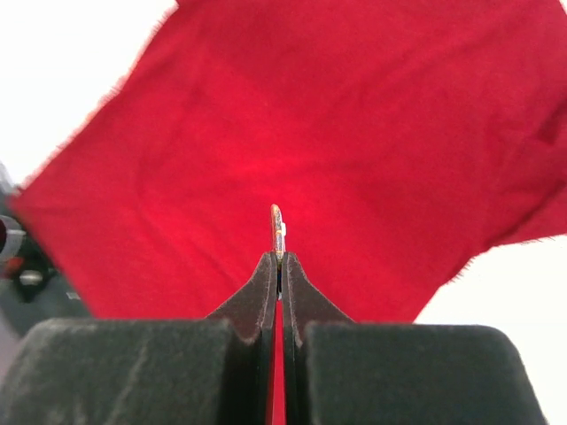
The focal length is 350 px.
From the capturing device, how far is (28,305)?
47.6cm

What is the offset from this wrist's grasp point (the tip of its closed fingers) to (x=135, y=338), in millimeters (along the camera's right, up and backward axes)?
(-13, 7, 116)

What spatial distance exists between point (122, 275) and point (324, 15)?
1.338 ft

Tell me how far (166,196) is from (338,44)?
0.278 m

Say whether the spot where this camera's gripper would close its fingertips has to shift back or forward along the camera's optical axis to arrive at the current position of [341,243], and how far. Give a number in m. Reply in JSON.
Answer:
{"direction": "forward", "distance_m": 0.228}

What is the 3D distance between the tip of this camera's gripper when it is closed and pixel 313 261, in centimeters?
23.7

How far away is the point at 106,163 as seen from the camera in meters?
0.466

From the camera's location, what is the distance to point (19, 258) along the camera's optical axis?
0.482 meters

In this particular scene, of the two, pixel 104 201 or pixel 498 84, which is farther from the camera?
pixel 104 201

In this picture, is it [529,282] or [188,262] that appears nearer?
[529,282]

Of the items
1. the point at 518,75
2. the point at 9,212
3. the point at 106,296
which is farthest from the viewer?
the point at 9,212

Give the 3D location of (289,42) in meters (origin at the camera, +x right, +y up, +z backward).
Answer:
(0.007, 0.212, -0.423)

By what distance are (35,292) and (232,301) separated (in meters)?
0.509

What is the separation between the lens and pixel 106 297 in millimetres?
442

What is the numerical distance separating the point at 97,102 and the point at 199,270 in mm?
288

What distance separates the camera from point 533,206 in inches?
13.05

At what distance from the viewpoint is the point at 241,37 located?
17.32 inches

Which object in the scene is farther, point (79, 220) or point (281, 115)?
point (79, 220)

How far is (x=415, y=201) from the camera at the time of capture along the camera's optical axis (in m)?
0.362

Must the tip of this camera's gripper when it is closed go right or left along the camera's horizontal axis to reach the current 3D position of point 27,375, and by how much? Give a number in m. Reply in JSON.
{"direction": "left", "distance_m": 0.022}

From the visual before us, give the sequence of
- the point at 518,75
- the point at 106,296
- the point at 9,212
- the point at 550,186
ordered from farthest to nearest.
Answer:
1. the point at 9,212
2. the point at 106,296
3. the point at 518,75
4. the point at 550,186

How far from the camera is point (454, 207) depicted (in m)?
0.351

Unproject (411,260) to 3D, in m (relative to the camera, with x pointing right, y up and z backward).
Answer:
(0.131, -0.046, -0.356)

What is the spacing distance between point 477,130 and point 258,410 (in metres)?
0.374

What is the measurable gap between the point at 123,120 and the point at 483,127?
1.432 ft

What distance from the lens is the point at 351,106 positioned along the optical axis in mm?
393

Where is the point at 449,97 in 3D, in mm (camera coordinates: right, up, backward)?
(175, 126, -365)
